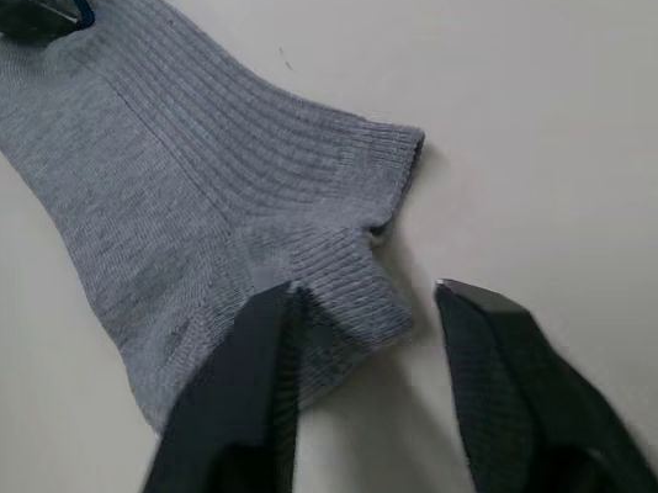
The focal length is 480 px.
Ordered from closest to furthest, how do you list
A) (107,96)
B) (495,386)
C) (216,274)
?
(495,386) < (216,274) < (107,96)

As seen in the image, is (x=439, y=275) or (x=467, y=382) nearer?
(x=467, y=382)

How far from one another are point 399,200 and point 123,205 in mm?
81

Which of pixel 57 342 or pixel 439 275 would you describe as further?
pixel 57 342

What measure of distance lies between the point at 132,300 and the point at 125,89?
0.08 meters

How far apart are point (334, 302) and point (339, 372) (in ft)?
0.05

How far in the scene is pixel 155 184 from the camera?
14.0 centimetres

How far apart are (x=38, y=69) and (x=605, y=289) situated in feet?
0.66

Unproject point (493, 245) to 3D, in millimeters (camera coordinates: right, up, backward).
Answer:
(37, 0, -107)

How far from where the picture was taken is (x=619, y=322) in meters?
0.09

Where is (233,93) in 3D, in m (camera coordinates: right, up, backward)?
(-0.029, 0.046, -0.144)

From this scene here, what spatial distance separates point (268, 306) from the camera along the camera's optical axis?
8.4 centimetres

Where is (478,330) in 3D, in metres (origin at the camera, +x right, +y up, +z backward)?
(0.024, -0.014, -0.078)

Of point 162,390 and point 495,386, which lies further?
point 162,390

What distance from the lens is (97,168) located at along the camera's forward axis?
0.495 ft

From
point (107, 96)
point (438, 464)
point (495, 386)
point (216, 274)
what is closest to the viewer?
point (495, 386)

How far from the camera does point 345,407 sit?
105 millimetres

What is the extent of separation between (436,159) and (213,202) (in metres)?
0.06

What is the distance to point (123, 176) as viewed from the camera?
5.72 inches

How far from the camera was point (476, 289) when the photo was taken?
0.324 feet

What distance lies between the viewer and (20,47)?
7.34 inches

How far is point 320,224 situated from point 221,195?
3.5 centimetres

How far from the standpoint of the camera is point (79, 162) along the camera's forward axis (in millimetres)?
155
